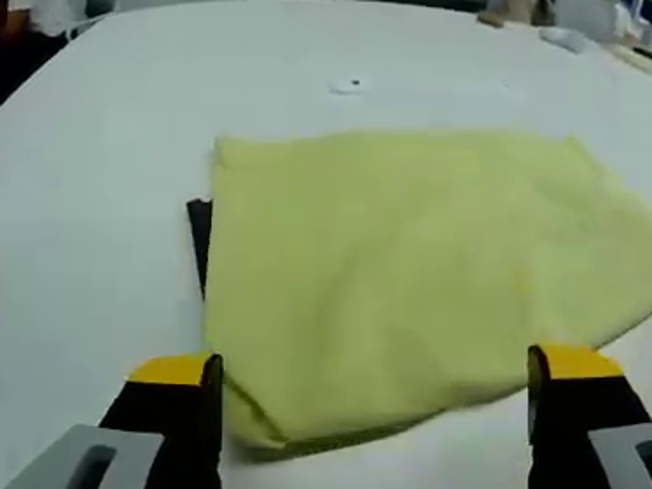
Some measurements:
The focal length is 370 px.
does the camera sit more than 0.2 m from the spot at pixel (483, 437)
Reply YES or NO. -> NO
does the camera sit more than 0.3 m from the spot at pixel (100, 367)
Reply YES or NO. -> NO
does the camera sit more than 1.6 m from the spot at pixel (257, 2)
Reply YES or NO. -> NO
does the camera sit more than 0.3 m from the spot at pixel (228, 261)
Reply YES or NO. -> NO
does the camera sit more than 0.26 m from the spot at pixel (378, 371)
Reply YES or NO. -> NO
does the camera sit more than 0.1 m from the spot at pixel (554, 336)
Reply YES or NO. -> YES
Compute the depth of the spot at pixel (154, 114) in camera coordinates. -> 0.316 m
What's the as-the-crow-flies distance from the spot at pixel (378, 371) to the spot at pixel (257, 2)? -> 0.859 m
